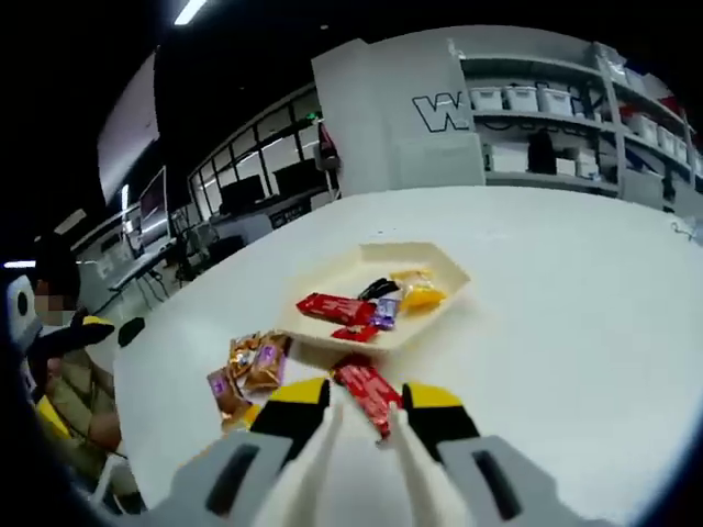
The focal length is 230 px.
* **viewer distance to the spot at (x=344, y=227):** 61.2 cm.
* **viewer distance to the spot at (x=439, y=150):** 90.8 cm.
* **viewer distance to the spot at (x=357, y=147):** 229.6 cm.
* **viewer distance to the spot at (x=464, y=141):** 83.8 cm.
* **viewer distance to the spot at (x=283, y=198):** 232.7 cm.
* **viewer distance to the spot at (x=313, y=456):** 5.0 cm.
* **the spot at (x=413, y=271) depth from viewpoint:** 27.0 cm.
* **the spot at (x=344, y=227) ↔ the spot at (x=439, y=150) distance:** 67.1 cm.
